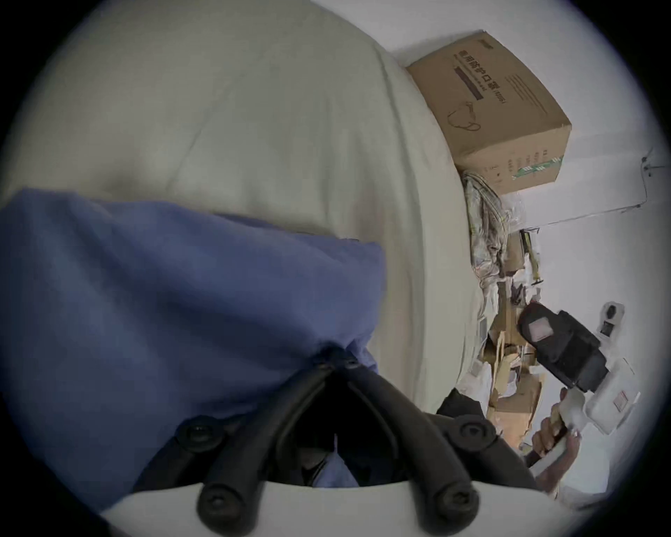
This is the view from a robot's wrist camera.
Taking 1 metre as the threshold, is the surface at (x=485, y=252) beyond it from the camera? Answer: nope
